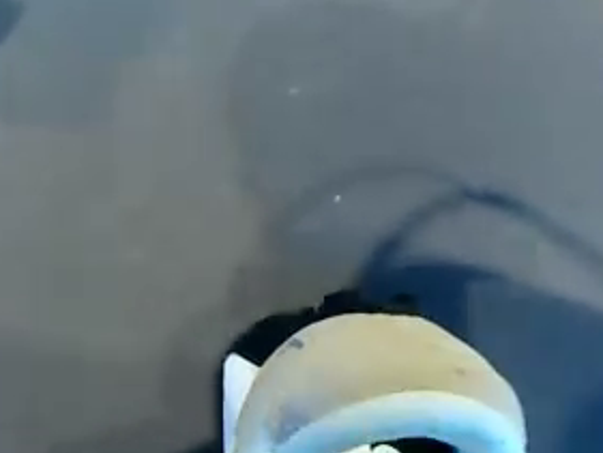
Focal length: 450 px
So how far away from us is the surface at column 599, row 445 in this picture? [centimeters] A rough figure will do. 17 centimeters
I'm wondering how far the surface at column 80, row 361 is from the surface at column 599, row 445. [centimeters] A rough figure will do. 26 centimeters
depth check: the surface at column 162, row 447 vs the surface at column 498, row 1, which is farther the surface at column 498, row 1
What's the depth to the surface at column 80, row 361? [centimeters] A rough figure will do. 18 centimeters
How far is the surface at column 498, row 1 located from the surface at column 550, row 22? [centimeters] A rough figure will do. 4 centimeters
